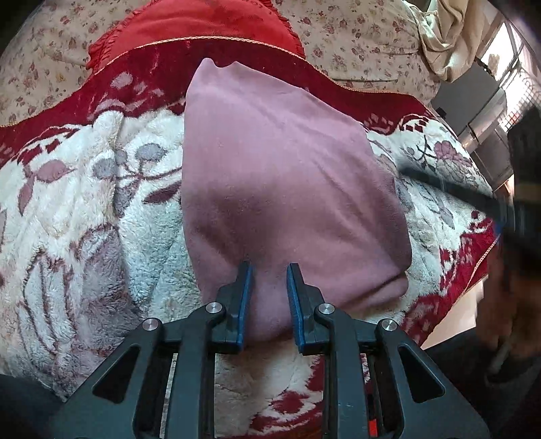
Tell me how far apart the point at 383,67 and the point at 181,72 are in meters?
0.59

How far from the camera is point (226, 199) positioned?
126 millimetres

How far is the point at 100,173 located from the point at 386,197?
23.9 cm

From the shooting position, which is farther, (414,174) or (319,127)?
(414,174)

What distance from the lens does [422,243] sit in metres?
0.23

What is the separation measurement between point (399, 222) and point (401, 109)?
523 mm

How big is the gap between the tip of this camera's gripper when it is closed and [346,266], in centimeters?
6.0

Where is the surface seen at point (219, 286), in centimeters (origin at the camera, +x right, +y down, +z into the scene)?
(-2.8, 3.7, 11.3)

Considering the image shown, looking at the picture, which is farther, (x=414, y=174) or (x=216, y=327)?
(x=414, y=174)

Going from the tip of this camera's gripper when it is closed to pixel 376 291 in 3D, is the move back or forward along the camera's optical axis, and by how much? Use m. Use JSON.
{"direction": "forward", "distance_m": 0.024}

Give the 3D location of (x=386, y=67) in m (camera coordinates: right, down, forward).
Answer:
(0.367, -0.477, 0.436)

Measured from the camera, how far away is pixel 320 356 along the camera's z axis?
5.06 inches

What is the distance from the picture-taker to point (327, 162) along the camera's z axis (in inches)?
6.76

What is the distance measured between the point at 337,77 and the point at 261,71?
278mm

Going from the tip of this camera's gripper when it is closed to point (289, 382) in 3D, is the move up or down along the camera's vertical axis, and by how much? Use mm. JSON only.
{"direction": "down", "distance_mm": 79}

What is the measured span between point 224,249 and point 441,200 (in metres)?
0.44

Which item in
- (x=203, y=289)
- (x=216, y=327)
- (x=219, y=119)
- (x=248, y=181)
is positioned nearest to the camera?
(x=216, y=327)

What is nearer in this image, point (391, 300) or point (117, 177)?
point (117, 177)

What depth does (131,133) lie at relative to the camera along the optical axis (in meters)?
0.16

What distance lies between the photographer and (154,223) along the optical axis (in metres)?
0.13

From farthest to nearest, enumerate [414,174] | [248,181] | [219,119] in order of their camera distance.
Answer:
[414,174] → [219,119] → [248,181]

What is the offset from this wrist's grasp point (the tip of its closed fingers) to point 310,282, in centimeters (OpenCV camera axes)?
(2.8, 0.5, 0.1)

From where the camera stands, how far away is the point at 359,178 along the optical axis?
6.76 inches

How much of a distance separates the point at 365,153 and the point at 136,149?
22.1cm

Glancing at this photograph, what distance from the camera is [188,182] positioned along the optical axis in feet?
0.41

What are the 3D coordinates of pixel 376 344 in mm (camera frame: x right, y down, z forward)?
(42, 49, 63)

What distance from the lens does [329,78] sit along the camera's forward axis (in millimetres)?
363
